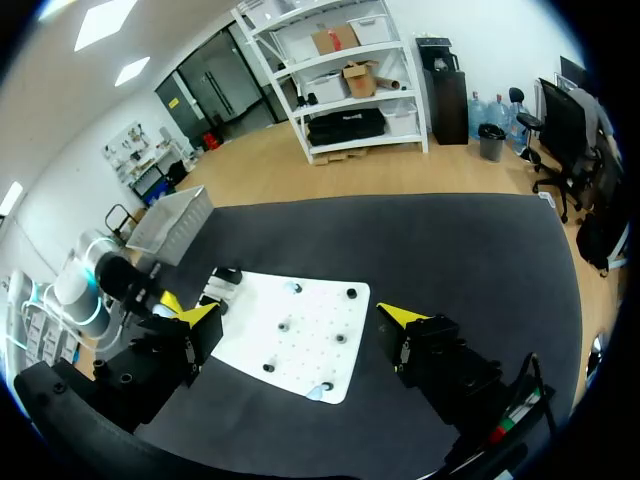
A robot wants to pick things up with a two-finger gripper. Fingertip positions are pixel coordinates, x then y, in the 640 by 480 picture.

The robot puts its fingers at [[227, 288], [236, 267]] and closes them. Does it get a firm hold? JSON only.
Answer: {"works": true}

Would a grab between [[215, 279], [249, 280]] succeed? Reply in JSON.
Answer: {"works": true}

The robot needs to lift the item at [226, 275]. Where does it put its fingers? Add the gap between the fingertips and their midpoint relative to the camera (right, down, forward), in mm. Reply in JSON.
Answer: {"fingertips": [[226, 290], [238, 265]], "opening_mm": 52, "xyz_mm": [-131, 79, 357]}

